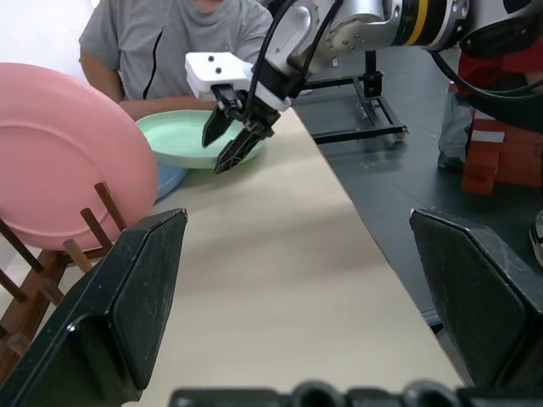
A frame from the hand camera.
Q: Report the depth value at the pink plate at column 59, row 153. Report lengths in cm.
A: 28.8 cm
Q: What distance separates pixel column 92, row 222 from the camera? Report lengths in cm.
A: 31.3 cm
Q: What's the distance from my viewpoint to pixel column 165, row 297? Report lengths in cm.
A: 8.2 cm
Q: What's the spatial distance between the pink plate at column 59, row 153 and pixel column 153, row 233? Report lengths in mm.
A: 267 mm
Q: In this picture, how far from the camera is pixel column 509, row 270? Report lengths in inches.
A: 2.6 in
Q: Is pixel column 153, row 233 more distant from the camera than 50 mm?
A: yes
